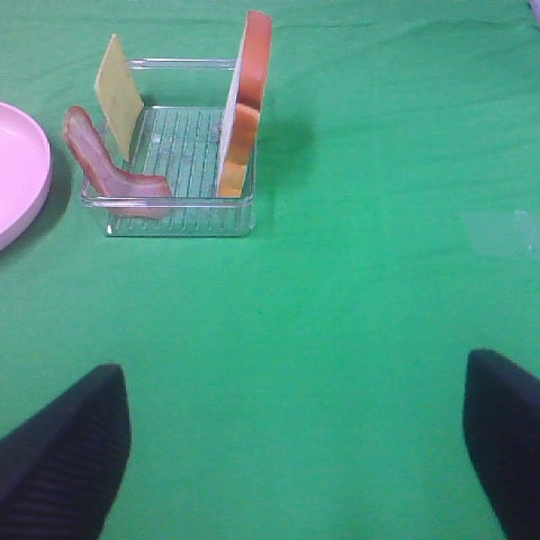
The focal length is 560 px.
finger-to-bacon strip seen at (109, 179) gap	38 cm
